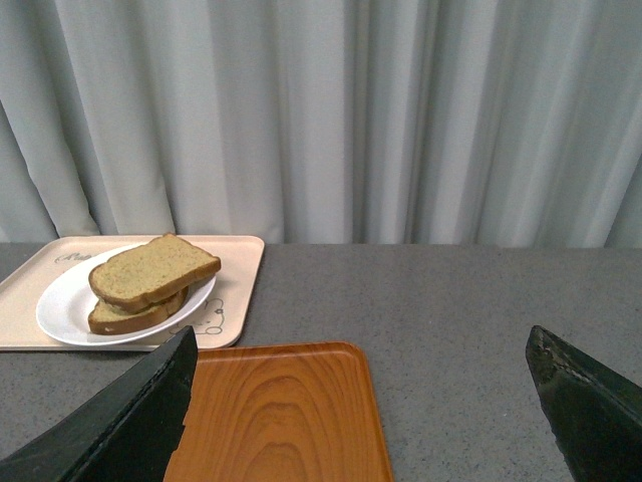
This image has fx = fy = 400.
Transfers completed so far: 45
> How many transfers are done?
45 transfers
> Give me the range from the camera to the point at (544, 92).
58.9 cm.
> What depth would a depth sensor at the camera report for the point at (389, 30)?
55.9 cm.
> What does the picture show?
A dark gray tabletop in front of a pale gray curtain holds a brown wooden-looking board and a light pink tray with slices of bread on a white plate, with dark gripper fingers at the edges.
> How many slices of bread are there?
There are two slices of bread.
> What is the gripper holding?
Nothing
